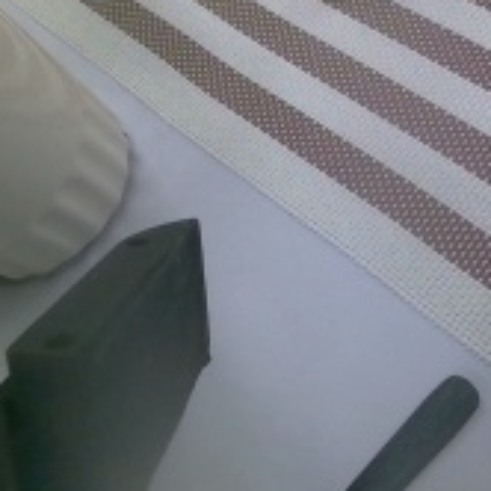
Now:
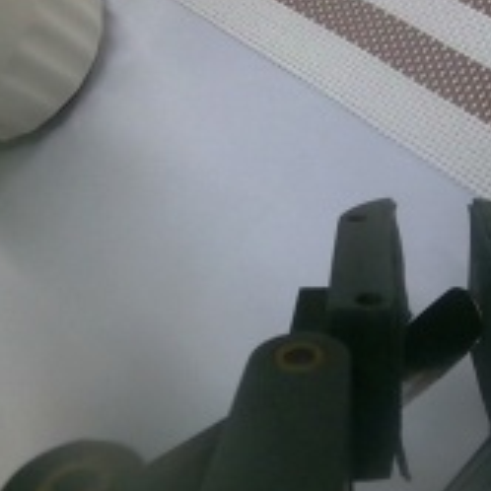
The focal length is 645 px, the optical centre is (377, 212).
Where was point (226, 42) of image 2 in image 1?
[255, 198]
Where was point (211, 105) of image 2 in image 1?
[239, 260]
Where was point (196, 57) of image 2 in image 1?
[224, 209]
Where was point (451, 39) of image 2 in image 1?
[479, 220]
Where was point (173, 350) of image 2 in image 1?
out of view
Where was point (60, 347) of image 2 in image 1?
out of view
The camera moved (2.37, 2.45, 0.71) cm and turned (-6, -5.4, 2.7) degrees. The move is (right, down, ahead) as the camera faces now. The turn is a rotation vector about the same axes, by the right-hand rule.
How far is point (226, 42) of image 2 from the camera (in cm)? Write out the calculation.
In image 1: (255, 198)
Lens distortion: small
With the camera's turn undone = (255, 198) rotated by (6, 5.4, -2.7) degrees = (314, 135)
Disparity in y = 135 - 42 = 93 px
Pixels from centre = 135 - 212 = -77 px
Depth = (focal length * move down - pixels from centre * move ahead) / disparity = (645 * 2.45 - (-77) * 0.71) / 93 = (1580.25 - (-54.67)) / 93 = 1634.92 / 93 = 17.6 cm
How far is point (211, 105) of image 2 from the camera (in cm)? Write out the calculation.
In image 1: (239, 260)
Lens distortion: small
With the camera's turn undone = (239, 260) rotated by (6, 5.4, -2.7) degrees = (303, 197)
Disparity in x = 303 - 211 = 92 px
Pixels from centre = 303 - 377 = -74 px
Depth = (focal length * move right - pixels from centre * move ahead) / disparity = (645 * 2.37 - (-74) * 0.71) / 92 = (1528.65 - (-52.54)) / 92 = 1581.19 / 92 = 17.2 cm
